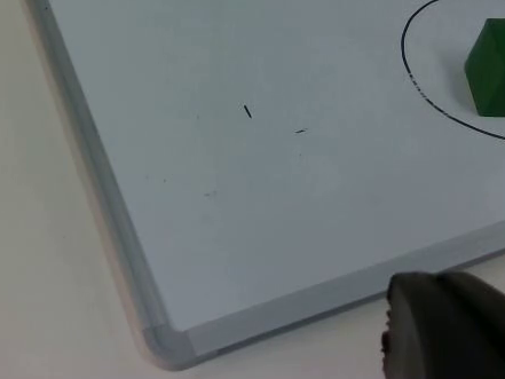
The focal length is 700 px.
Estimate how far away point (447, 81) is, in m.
0.514
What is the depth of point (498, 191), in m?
0.453
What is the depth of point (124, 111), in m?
0.499
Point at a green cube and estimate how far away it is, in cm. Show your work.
Location: (497, 68)
Endpoints: (492, 18), (492, 116)
Size in pixels = 116 - 18 = 98 px
Physical size ≈ 6.6 cm
Depth = focal length × physical size / size in pixels = 700 × 6.6 / 98 = 47.1 cm
